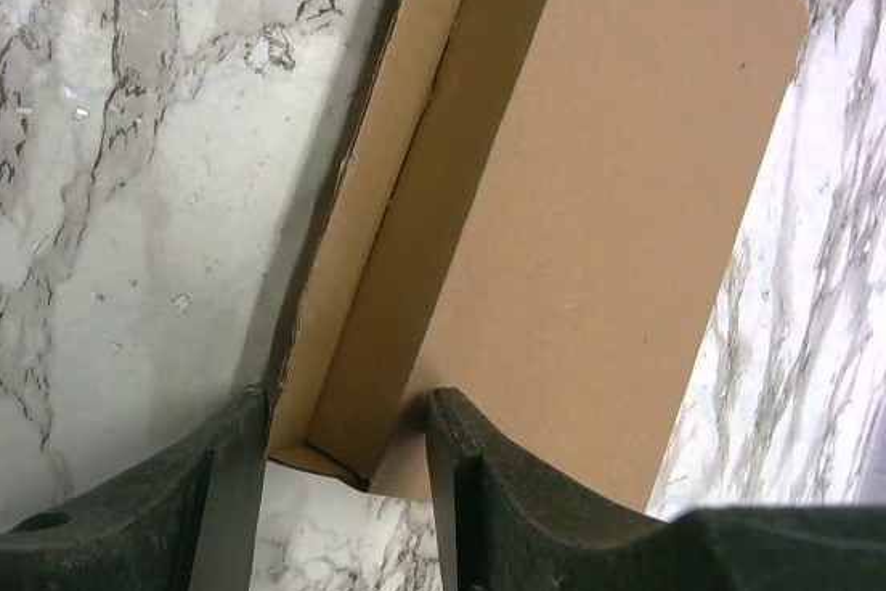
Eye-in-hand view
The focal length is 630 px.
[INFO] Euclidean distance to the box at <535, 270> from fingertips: 5.9 cm.
